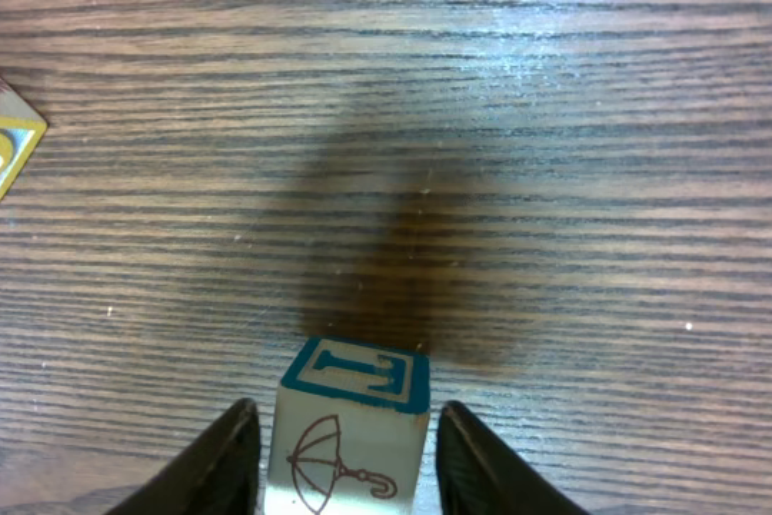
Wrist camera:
I want to know the distance between the gripper fingertips and the pale block at x=352, y=414. -> Around 1.4 cm, I'd say.
